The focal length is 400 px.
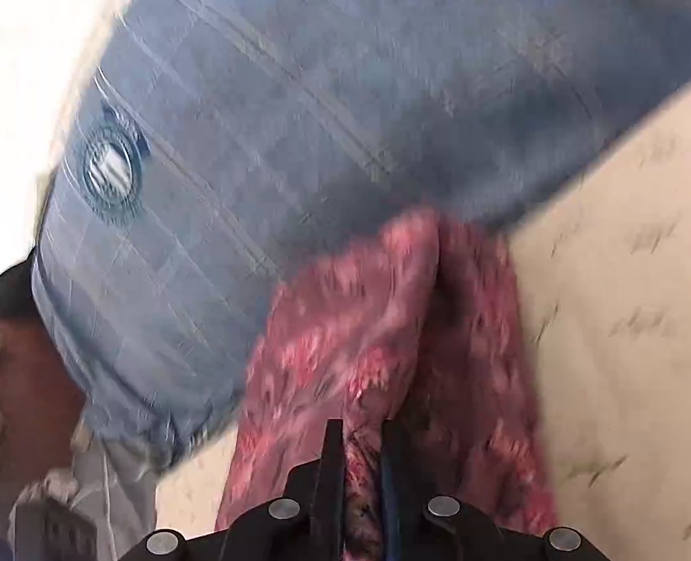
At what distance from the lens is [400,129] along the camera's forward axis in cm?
29.4

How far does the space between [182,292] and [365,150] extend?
0.28 m

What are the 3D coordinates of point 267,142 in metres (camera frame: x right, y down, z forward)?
(-0.069, -0.123, 0.337)

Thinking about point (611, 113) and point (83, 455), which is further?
point (83, 455)

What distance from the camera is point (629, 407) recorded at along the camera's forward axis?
0.12 meters

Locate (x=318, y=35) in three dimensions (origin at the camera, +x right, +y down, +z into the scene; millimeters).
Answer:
(-23, -198, 280)

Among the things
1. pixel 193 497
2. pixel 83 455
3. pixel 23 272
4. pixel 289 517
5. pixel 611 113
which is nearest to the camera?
pixel 289 517

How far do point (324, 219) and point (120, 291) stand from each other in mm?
339

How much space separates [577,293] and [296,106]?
0.26 m

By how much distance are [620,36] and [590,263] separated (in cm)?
19.4

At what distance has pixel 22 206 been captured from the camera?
72.0cm

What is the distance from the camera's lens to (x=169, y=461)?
0.55 metres

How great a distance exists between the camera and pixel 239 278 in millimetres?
413

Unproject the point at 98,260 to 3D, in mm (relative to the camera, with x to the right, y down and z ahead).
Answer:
(-351, -37, 494)

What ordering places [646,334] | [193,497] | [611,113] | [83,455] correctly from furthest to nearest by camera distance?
[83,455] → [193,497] → [611,113] → [646,334]

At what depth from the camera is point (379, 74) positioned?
280mm

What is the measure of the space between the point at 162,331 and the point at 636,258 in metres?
0.52

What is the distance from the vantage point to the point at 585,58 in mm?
218

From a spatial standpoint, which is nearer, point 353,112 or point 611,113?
point 611,113

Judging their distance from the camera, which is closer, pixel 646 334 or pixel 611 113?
pixel 646 334

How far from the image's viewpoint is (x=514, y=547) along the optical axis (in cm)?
6.3

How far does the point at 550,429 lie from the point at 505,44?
253mm

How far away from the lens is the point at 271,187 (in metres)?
0.35
